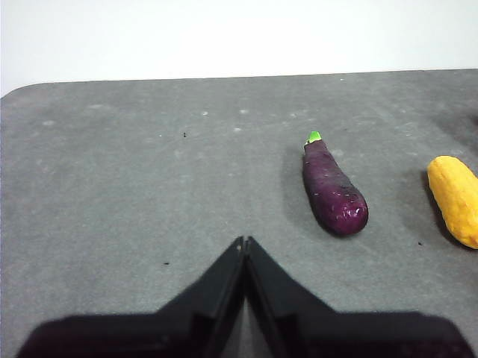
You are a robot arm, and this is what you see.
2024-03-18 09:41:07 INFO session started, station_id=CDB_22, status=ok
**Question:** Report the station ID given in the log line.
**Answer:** CDB_22

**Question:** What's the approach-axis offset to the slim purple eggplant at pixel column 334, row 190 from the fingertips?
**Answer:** Approximately 16.7cm.

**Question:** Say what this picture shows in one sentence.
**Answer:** A purple eggplant and a yellow object lie on a dark grey surface, with a dark gripper at the bottom edge.

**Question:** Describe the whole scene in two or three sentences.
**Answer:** A dark grey tabletop fills most of the view, with a pale white background behind it. A purple eggplant with a green tip lies right of centre, and a rounded yellow object is partly cut off at the right edge. The dark, blurry jaws of a gripper reach in from the bottom.

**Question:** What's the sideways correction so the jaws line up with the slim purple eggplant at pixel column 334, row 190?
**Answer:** 8.0cm to the right, more or less.

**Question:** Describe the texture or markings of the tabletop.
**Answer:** It is grey with fine mottling and a few small dark and light specks.

